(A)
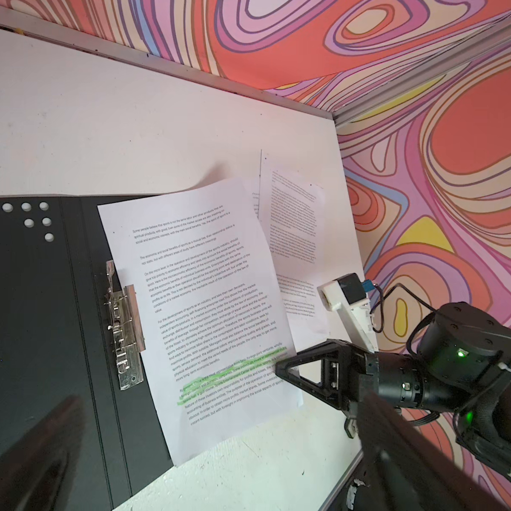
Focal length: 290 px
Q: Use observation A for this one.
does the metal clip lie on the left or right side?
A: left
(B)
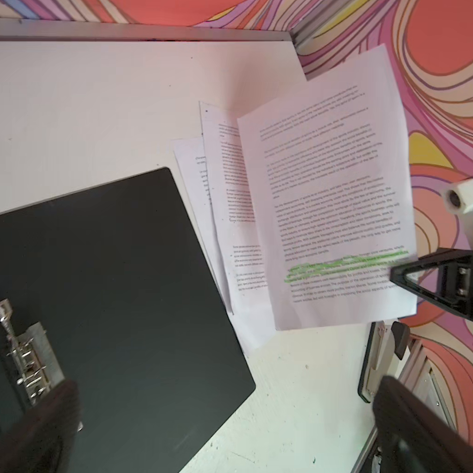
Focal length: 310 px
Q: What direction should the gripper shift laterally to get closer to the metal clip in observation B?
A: left
